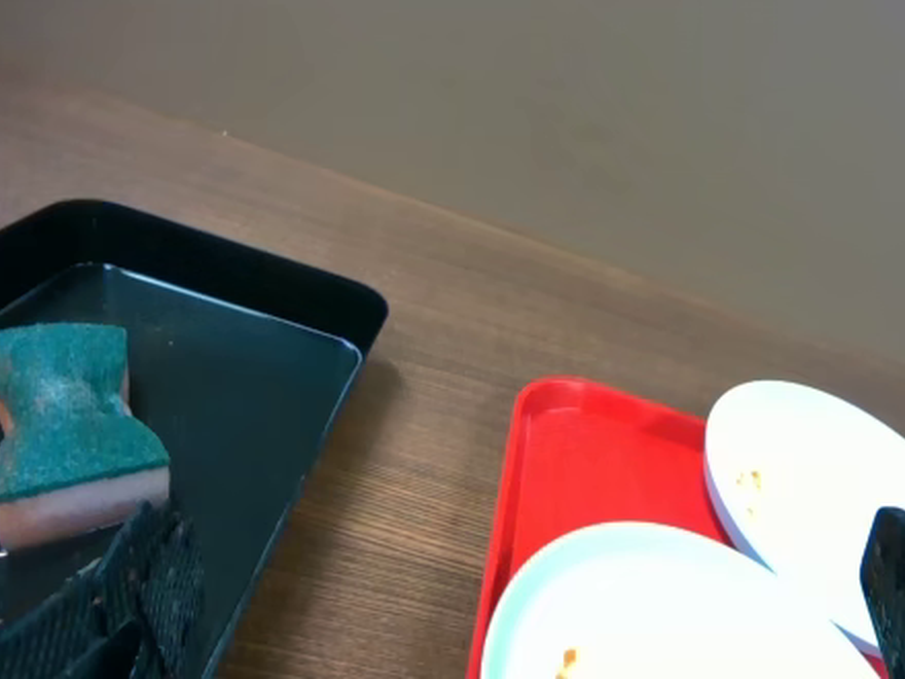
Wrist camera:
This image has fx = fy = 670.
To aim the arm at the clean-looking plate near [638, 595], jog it 49mm right and 179mm down.
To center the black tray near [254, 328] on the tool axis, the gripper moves 156mm left and 101mm down.
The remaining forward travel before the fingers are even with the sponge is 117mm.
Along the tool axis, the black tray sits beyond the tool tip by 261mm.
